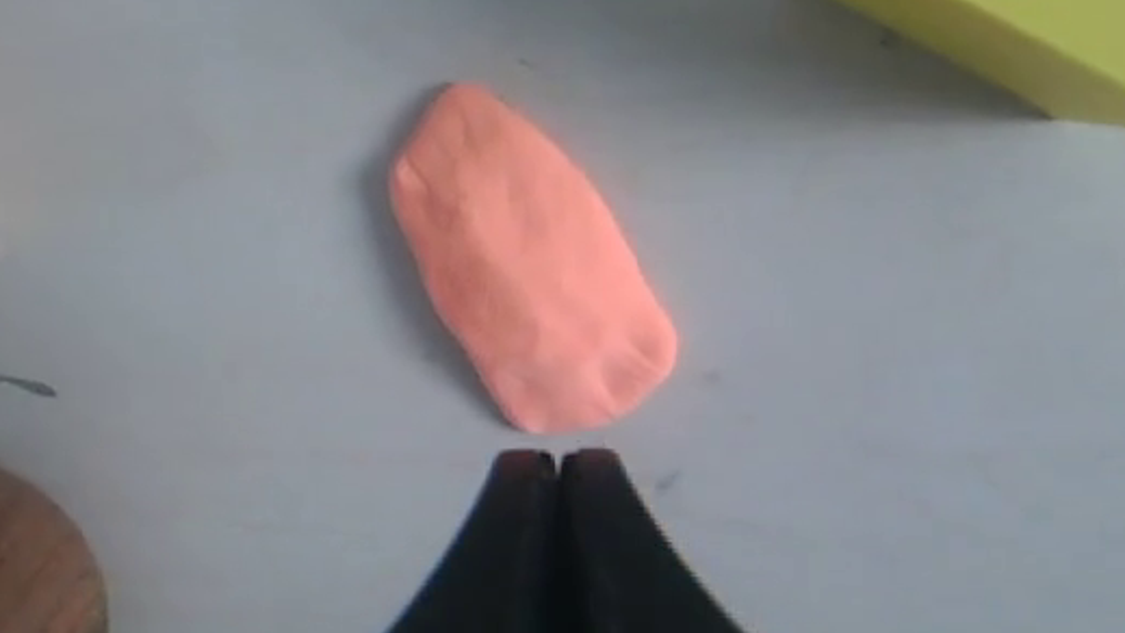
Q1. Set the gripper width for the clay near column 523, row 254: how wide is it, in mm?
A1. Just about 40 mm.

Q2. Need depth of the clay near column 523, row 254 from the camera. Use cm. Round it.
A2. The depth is 21 cm.

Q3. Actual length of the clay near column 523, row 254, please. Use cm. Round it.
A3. Roughly 7 cm.

